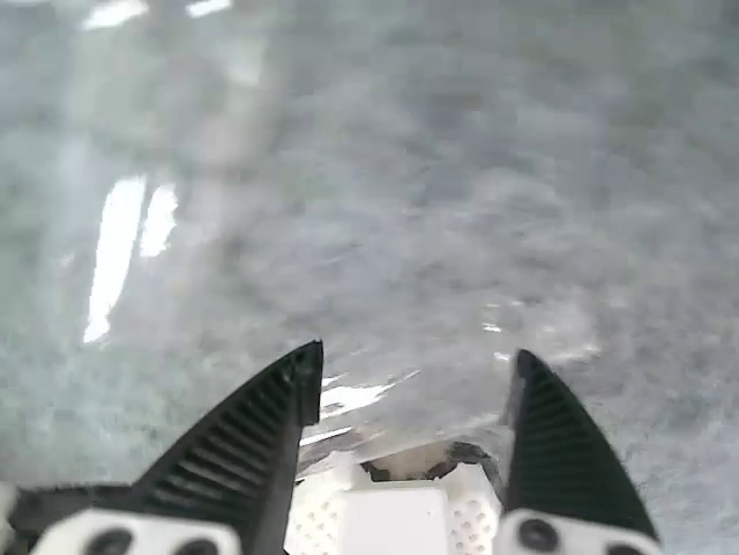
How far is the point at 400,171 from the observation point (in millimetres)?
153

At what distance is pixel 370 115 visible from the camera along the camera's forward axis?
14.5 cm

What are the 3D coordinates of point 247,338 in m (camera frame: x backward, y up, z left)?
(-0.191, -0.022, 0.049)

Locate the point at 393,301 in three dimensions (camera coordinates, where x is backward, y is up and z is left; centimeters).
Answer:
(-17.9, -0.8, -0.4)

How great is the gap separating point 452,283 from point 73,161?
0.403 feet

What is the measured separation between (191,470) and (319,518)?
0.154 m

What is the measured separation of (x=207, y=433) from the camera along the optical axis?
0.316 ft

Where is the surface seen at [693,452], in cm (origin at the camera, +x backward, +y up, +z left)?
(-21.9, -7.3, -13.1)

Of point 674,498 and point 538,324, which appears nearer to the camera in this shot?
point 538,324

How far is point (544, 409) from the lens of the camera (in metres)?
0.105

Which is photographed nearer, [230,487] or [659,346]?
[230,487]

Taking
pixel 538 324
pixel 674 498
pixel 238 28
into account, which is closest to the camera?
pixel 238 28

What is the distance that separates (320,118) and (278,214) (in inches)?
1.31

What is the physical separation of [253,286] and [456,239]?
0.070 m

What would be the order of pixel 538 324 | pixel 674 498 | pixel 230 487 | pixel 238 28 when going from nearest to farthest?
pixel 230 487 → pixel 238 28 → pixel 538 324 → pixel 674 498

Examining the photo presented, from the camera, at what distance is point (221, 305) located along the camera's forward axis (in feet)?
0.600

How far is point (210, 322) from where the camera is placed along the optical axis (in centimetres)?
18.7

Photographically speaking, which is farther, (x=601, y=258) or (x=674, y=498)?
(x=674, y=498)

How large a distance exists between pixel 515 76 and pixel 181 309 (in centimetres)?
13.2

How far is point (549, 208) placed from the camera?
15.7 cm

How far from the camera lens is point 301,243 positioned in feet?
0.551

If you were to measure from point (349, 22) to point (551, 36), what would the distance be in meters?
0.051

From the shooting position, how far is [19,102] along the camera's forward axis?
0.485 feet
